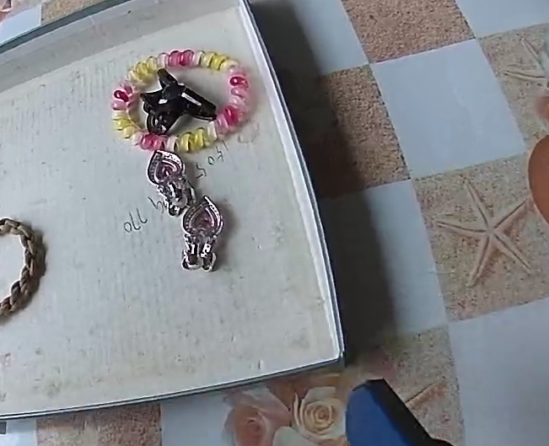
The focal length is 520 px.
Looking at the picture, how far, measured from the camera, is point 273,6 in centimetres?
28.2

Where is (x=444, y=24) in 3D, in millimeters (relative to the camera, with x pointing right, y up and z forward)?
(98, 105, 258)

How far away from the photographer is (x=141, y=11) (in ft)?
0.886

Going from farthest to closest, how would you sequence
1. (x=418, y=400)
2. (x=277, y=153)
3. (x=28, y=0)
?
(x=28, y=0), (x=277, y=153), (x=418, y=400)

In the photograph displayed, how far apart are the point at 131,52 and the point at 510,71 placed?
0.211m

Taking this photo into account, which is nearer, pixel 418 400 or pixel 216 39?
pixel 418 400

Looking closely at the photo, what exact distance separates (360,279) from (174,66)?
14.8cm

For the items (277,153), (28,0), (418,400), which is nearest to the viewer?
(418,400)

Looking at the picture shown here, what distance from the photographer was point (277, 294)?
221mm

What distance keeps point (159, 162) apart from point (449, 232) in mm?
139

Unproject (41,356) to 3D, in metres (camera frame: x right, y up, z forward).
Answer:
(-0.108, -0.064, 0.223)

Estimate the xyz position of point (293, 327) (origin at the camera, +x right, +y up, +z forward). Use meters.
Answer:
(0.009, -0.043, 0.215)

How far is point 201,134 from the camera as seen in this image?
9.67 inches

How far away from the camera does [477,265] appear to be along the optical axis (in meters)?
0.215

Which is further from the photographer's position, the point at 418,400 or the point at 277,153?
the point at 277,153

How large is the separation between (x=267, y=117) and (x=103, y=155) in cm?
8.7

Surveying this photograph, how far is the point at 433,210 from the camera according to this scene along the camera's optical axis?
0.226 metres

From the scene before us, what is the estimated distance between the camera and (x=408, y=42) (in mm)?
259

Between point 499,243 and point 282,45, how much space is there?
0.491 ft

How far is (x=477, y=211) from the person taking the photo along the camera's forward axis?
22.3 centimetres

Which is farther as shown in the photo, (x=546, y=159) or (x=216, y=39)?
(x=216, y=39)

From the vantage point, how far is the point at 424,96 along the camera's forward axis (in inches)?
9.68

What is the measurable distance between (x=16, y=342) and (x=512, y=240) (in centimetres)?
23.8
